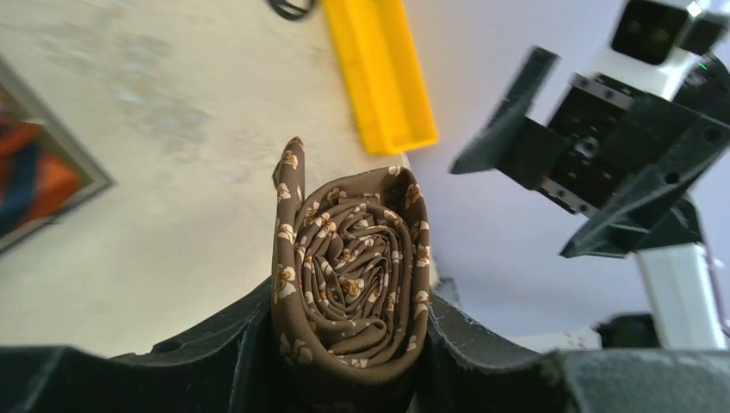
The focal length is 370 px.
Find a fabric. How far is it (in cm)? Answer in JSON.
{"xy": [350, 238], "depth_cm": 11.4}
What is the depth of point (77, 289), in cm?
31.9
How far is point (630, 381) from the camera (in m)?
0.031
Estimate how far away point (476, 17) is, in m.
0.785
